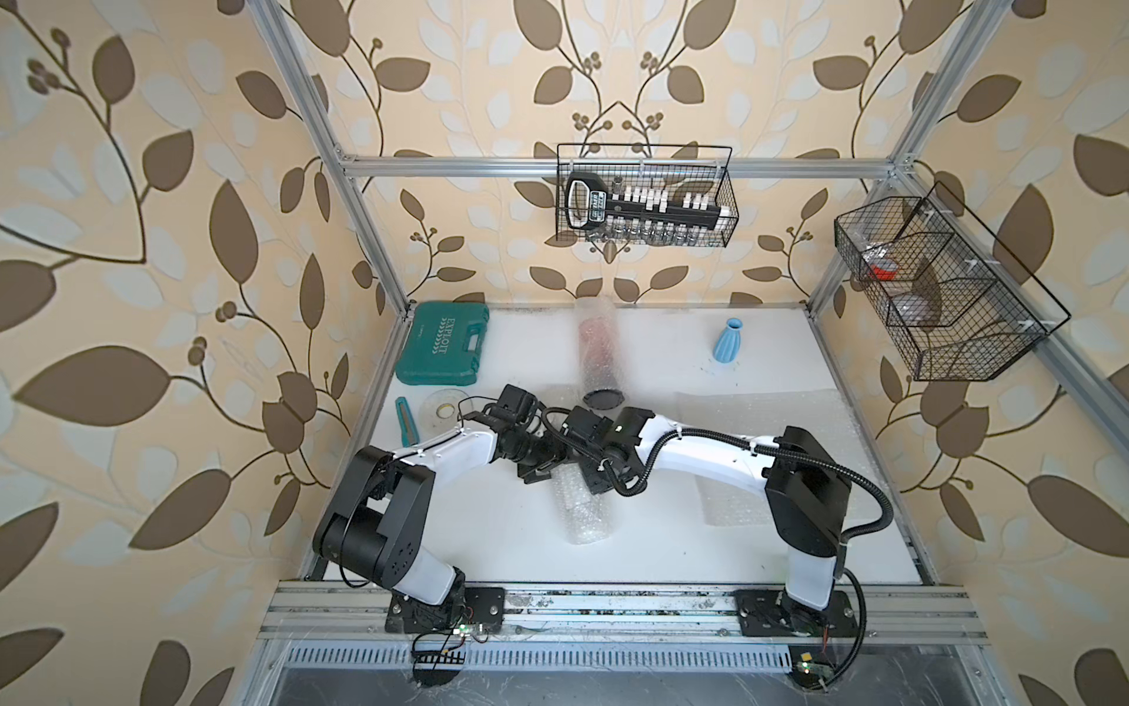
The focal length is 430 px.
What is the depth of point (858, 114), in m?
0.862
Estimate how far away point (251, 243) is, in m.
0.727
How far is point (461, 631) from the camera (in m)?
0.721
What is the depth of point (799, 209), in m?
1.026
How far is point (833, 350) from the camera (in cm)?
118.7
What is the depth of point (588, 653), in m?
0.721
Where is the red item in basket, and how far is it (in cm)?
(874, 272), 82.7 cm
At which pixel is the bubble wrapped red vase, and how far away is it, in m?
(598, 323), 1.059 m
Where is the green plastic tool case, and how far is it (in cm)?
(443, 344), 108.0 cm
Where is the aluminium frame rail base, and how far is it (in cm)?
(555, 645), 72.6 cm
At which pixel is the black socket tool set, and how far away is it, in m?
(634, 213), 0.862 m
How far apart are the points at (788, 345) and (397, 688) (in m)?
1.097
